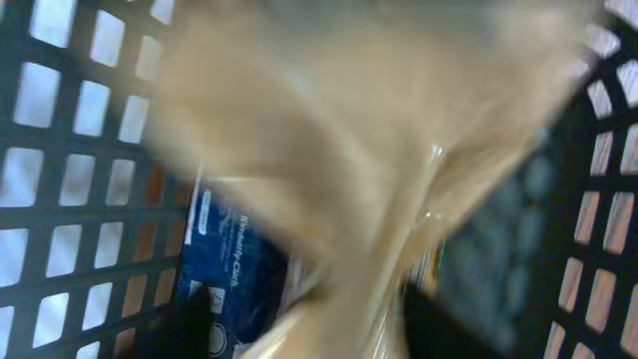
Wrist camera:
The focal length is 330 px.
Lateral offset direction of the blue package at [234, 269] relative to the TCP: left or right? Easy: left.
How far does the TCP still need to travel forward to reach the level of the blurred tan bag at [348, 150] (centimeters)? 9.4 cm ahead.
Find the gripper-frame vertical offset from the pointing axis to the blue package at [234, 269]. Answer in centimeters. The gripper should go 5.6 cm down.
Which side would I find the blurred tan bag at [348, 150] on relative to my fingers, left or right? The blurred tan bag at [348, 150]? right.
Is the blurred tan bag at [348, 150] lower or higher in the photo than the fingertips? The blurred tan bag at [348, 150] is higher in the photo.
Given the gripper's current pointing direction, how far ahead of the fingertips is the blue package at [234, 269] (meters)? 0.074 m from the fingertips.
